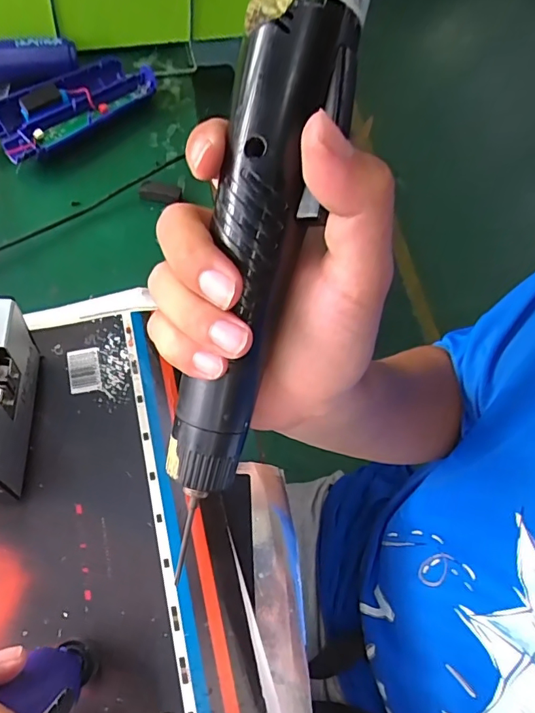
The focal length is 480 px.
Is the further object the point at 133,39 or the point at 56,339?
the point at 133,39

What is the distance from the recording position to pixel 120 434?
356 millimetres

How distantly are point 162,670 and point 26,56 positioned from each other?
1.933 ft

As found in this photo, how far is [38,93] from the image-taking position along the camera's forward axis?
49.9 cm

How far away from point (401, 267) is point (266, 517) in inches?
45.75

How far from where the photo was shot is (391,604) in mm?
383

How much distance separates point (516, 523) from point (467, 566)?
66mm

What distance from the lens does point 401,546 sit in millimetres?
405

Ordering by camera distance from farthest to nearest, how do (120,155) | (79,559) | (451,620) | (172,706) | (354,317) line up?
1. (120,155)
2. (451,620)
3. (79,559)
4. (172,706)
5. (354,317)

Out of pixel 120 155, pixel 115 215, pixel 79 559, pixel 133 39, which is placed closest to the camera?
pixel 79 559

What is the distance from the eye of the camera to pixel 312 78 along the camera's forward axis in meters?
0.181

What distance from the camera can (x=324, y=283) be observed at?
0.198m

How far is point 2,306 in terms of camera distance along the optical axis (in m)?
0.309

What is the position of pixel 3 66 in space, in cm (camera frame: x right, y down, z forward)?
(-27.5, -29.3, 51.1)

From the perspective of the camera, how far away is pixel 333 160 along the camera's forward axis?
168 millimetres

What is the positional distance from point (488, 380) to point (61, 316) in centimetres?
33.1

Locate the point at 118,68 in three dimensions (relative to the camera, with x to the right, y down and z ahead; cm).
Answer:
(-16.4, -29.9, 54.6)

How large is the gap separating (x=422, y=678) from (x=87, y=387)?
340 millimetres

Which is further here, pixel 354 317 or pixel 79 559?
pixel 79 559

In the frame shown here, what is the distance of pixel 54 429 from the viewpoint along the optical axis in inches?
13.78

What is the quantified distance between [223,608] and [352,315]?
0.740 feet

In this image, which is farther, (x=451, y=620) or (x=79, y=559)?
(x=451, y=620)

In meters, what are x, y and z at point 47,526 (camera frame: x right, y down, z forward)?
(-0.160, 0.124, 0.312)
